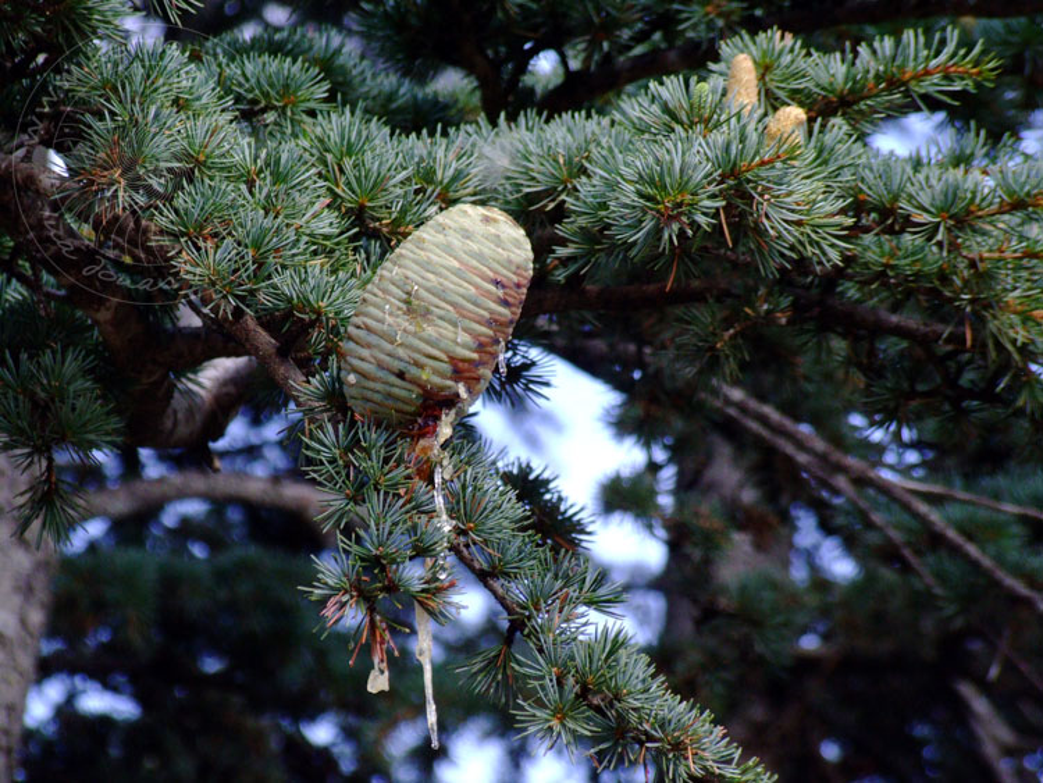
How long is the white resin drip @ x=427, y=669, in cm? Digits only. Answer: 5.2
